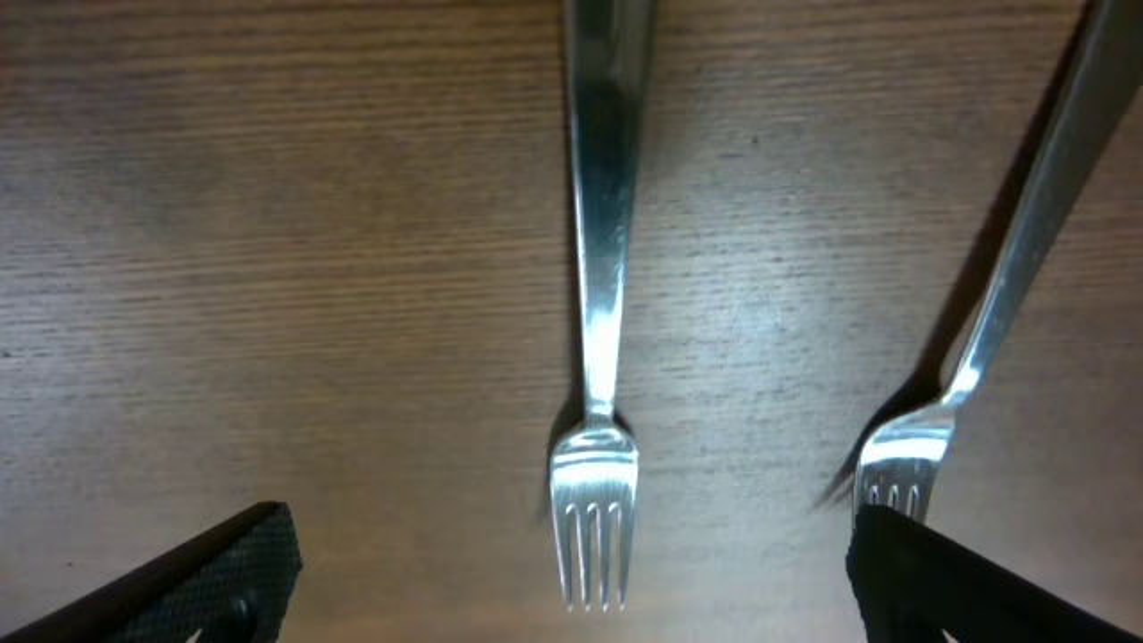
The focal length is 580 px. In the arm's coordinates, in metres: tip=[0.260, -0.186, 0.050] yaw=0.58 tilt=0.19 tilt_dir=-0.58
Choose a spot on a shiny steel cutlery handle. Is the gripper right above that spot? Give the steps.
Shiny steel cutlery handle: pixel (1104, 74)
Spot straight below the gripper: (549, 323)
Gap right in the picture: about 0.111 m
Gap up in the picture: about 0.058 m
Picture right, in the arm's axes = (cos(yaw), sin(yaw)) = (cos(0.58), sin(0.58)) = (0.836, 0.548)
Picture up, in the arm's axes = (-sin(yaw), cos(yaw)) = (-0.548, 0.836)
Move = gap right * picture right + gap up * picture up = 0.111 * (0.836, 0.548) + 0.058 * (-0.548, 0.836) = (0.061, 0.109) m
New position = tip + move = (0.260, -0.186) + (0.061, 0.109) = (0.321, -0.077) m
Length of the move = sqrt(0.061^2 + 0.109^2) = 0.125 m
Lined up (within 0.02 m)? 0.125 >= 0.02, so no
